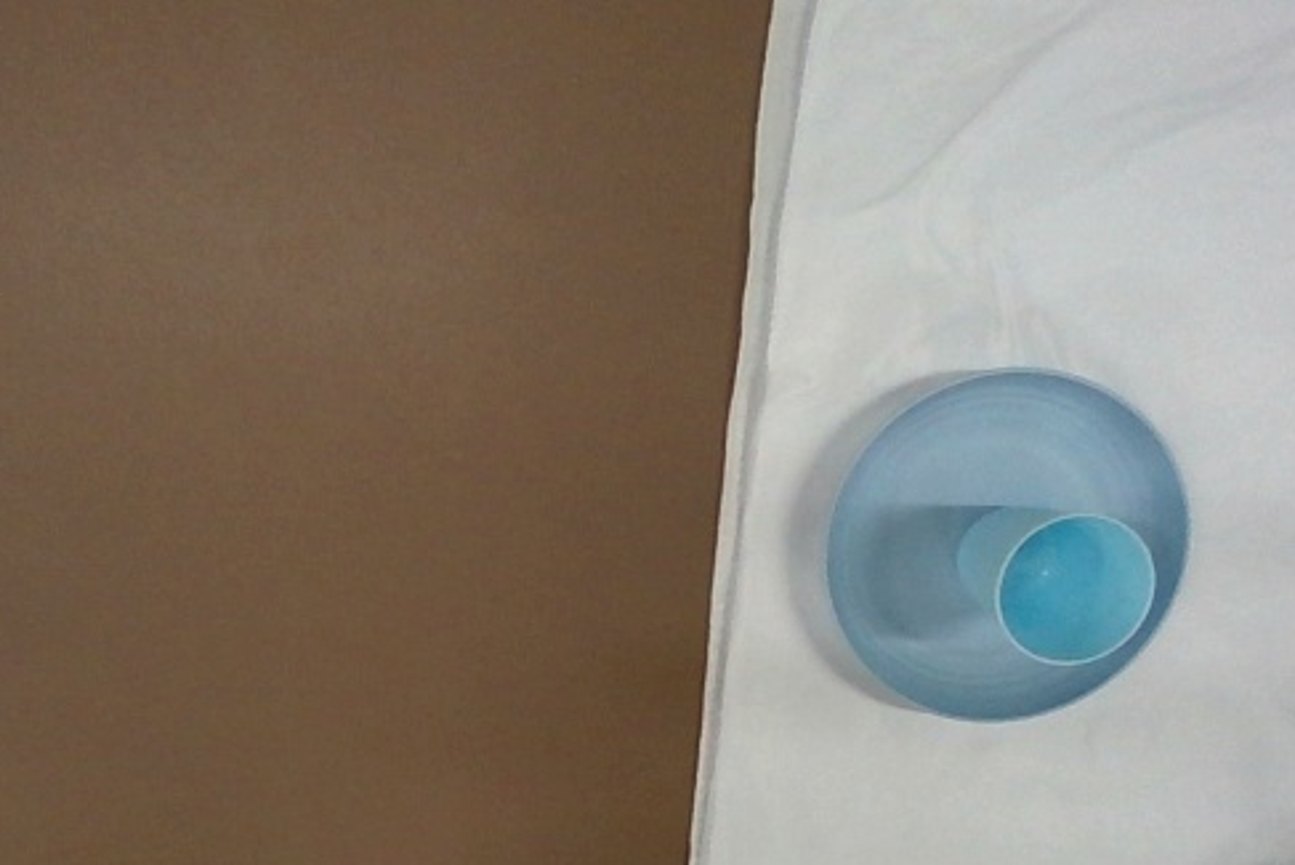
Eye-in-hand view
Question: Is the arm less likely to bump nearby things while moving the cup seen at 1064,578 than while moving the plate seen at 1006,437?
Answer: Yes

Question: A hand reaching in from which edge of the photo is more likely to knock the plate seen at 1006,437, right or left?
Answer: Right

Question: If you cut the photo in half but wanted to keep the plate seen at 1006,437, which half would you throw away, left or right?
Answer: Left

